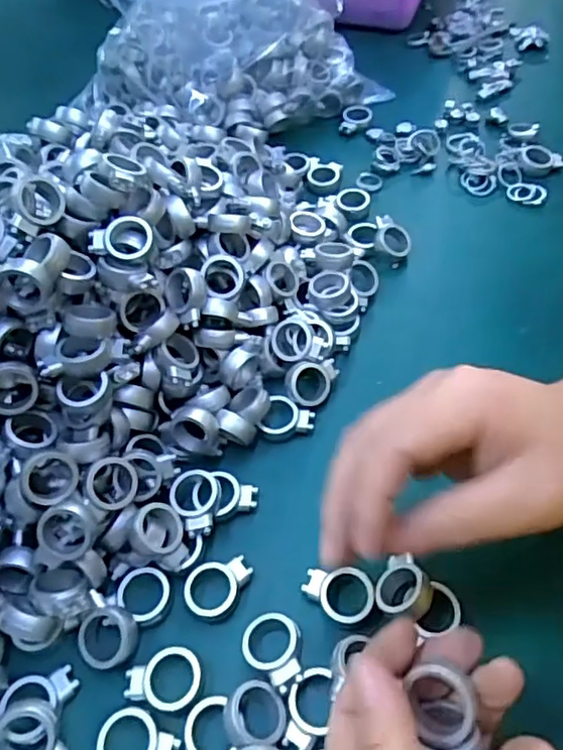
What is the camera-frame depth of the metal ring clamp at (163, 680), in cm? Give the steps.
Opposite edges: (126, 679), (202, 679)
True span across the line of sight ≈ 3.4 cm
Span in the image = 202 - 126 = 76 px
Focal length ≈ 620 px
Depth = focal length × true span / span in the image = 620 × 3.4 / 76 = 27.7 cm
